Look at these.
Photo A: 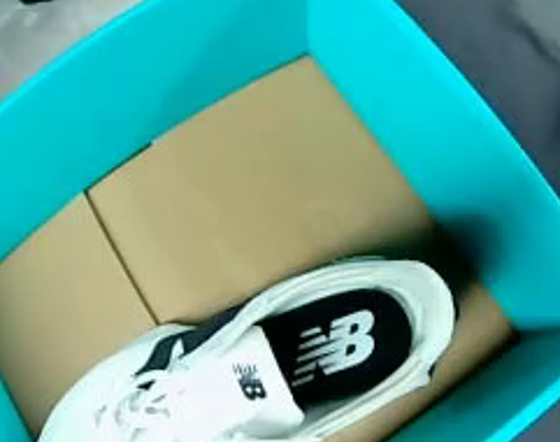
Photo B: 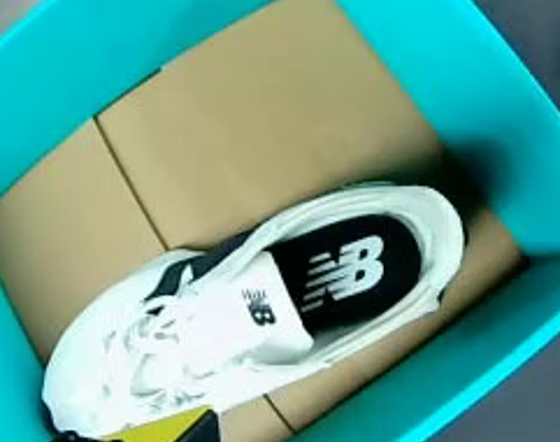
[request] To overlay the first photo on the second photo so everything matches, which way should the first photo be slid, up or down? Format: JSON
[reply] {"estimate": "up"}
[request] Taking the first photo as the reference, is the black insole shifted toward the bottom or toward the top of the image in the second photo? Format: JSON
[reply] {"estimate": "toward the top"}
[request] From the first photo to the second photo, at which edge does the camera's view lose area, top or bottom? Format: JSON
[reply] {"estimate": "top"}
